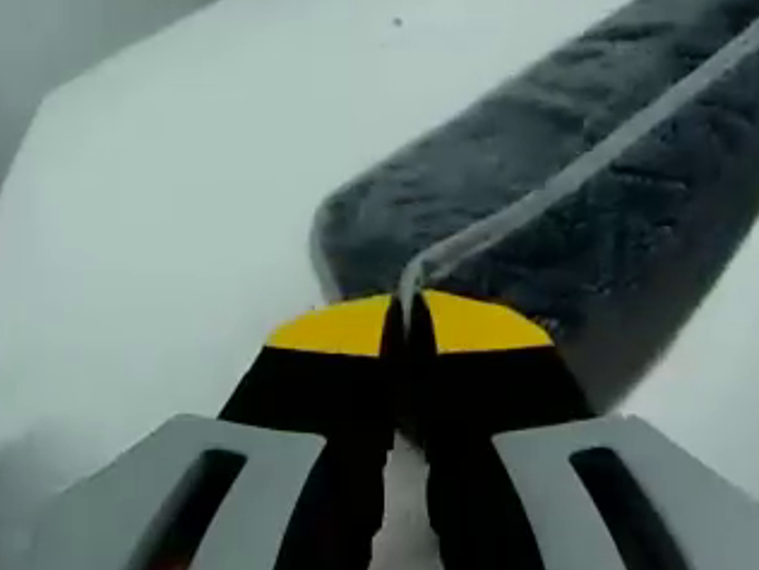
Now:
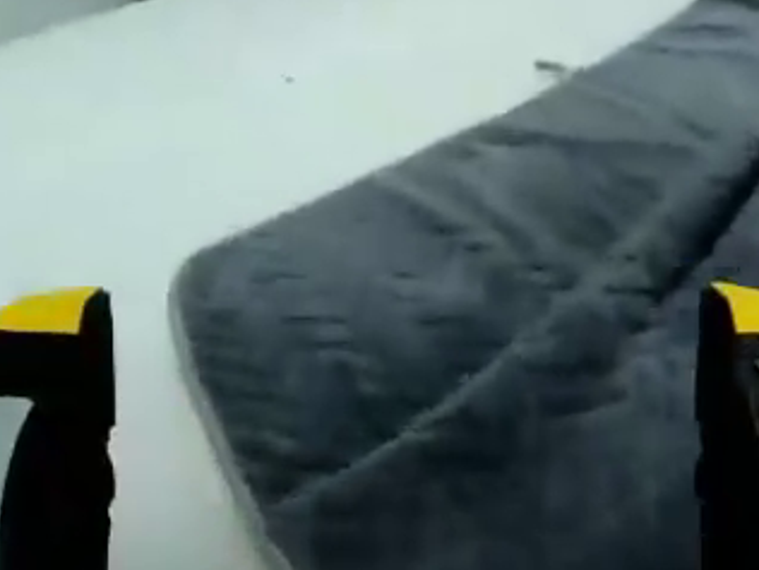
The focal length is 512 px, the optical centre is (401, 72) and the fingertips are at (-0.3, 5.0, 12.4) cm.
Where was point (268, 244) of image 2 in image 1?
[404, 175]
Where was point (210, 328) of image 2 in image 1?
[358, 263]
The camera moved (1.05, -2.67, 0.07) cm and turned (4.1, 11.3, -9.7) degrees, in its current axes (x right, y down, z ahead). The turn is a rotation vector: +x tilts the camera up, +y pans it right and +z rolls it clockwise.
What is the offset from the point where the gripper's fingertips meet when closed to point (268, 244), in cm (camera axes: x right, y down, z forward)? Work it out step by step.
Same point in image 1: (404, 175)
Lens distortion: too large to triangulate
Depth ≈ 25.8 cm
Right of the camera ≈ -7.2 cm
Down from the camera ≈ 9.3 cm
From the fingertips = (right, down, depth) - fingertips = (-7.2, 9.3, 25.8) - (-0.3, 5.0, 12.4) = (-6.9, 4.3, 13.4) cm
Would closing now pinch that exact spot? no
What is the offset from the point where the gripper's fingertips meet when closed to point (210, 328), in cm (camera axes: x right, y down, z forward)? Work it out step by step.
Same point in image 1: (358, 263)
Lens distortion: too large to triangulate
Depth ≈ 20.1 cm
Right of the camera ≈ -8.8 cm
Down from the camera ≈ 11.7 cm
From the fingertips = (right, down, depth) - fingertips = (-8.8, 11.7, 20.1) - (-0.3, 5.0, 12.4) = (-8.5, 6.7, 7.7) cm
Would closing now pinch that exact spot? no
